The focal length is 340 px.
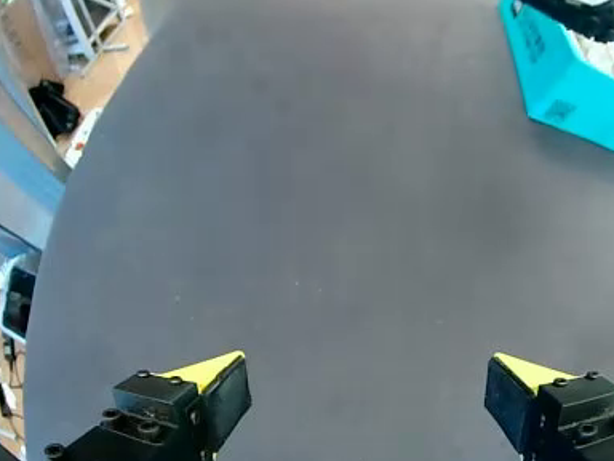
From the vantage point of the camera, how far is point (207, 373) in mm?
98

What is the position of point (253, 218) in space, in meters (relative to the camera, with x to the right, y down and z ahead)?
(-0.058, -0.013, 0.361)

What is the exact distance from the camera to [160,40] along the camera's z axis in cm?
48.2

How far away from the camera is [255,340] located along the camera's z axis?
316 millimetres

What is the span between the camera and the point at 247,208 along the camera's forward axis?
365mm

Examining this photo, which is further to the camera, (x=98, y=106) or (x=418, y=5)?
(x=98, y=106)

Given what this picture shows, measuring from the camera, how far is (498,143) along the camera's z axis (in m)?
0.395

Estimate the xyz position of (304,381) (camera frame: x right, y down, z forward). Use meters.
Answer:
(-0.006, 0.144, 0.301)

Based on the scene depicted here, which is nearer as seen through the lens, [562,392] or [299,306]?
[562,392]

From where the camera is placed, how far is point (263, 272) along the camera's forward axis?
34.0 centimetres

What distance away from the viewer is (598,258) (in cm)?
33.2

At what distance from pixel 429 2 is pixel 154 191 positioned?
0.594m

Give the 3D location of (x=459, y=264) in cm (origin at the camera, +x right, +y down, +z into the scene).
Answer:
(16.5, 3.8, 33.7)

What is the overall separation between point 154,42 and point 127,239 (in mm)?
361

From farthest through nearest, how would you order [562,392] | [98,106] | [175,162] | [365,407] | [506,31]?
[98,106] > [506,31] > [175,162] > [365,407] > [562,392]

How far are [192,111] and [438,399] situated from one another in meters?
0.454

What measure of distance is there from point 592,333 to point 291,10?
0.682 m

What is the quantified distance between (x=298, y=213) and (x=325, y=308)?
0.342ft

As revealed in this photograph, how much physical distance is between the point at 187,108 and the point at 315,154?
19.5 cm

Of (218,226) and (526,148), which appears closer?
(218,226)

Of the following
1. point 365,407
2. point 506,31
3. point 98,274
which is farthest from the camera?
point 506,31

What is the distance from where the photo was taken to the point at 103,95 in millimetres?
1441

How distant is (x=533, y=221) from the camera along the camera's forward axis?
1.159 feet
